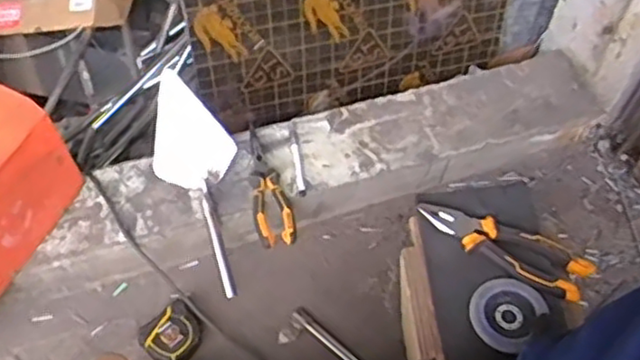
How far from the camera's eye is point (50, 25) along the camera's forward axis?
1.362 meters

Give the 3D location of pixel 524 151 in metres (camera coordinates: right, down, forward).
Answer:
(0.352, -0.049, 1.145)

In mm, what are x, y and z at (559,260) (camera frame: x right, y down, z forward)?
(263, 88, 731)

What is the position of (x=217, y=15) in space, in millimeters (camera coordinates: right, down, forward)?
(-156, -249, 1022)

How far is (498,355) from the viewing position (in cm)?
67.6

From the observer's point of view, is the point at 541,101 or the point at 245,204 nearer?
the point at 245,204

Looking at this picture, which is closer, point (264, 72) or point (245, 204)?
point (245, 204)

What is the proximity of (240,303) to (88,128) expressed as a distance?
0.522 meters

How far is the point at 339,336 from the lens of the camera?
39.09 inches

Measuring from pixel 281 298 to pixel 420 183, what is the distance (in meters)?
0.299

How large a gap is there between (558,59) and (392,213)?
0.407m

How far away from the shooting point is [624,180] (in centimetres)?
113.4

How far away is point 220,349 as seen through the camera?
96.1cm

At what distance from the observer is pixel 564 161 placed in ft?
3.760

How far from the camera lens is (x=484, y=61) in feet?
4.084

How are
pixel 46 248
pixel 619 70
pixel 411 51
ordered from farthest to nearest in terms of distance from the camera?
pixel 411 51, pixel 619 70, pixel 46 248

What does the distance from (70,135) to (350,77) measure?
561 millimetres

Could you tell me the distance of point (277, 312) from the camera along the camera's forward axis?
1012mm

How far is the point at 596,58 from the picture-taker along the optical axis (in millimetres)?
1112

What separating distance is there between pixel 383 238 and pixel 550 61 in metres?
0.439

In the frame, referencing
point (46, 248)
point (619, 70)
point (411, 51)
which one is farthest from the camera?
point (411, 51)

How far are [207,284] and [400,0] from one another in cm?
55.3

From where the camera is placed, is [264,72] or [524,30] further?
[524,30]
